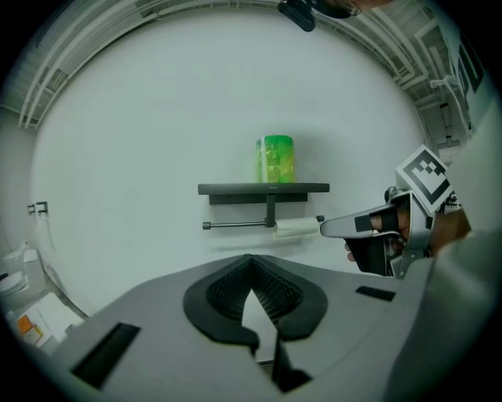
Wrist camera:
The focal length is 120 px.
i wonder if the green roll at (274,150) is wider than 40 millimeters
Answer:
yes
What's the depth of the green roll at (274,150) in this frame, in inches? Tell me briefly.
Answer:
The camera sees the green roll at (274,150) at a depth of 8.9 inches.
